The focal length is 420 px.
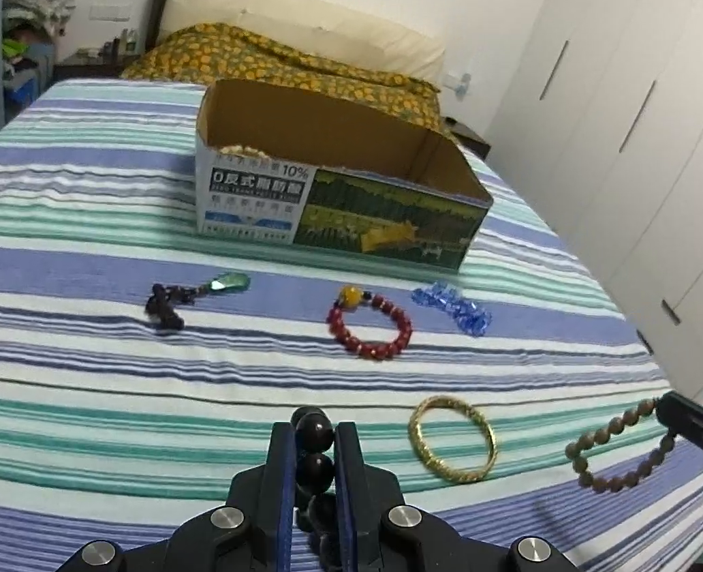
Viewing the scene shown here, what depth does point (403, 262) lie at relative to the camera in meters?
0.417

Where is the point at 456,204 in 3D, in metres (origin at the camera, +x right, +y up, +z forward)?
(0.100, 0.078, 0.385)

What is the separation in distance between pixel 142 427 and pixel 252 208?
204 millimetres

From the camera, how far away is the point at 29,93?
1463 mm

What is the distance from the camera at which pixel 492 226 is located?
585mm

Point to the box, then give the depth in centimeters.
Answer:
(335, 198), 35.2 centimeters

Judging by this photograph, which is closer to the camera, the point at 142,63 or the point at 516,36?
the point at 142,63

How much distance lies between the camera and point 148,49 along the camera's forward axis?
6.281 feet

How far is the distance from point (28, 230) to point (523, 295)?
1.654 ft

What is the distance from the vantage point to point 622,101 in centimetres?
182.3

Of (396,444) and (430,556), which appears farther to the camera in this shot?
(396,444)

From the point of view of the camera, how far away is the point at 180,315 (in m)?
0.267

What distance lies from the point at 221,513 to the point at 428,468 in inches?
7.78

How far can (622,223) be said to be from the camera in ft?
6.132

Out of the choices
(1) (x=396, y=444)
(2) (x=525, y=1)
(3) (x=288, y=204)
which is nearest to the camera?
(1) (x=396, y=444)

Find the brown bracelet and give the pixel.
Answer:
(621, 450)

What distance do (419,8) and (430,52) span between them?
1.038 ft

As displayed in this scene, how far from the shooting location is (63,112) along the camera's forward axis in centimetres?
46.7

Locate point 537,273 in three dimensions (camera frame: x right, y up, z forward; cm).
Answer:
(24.6, 2.1, 52.1)
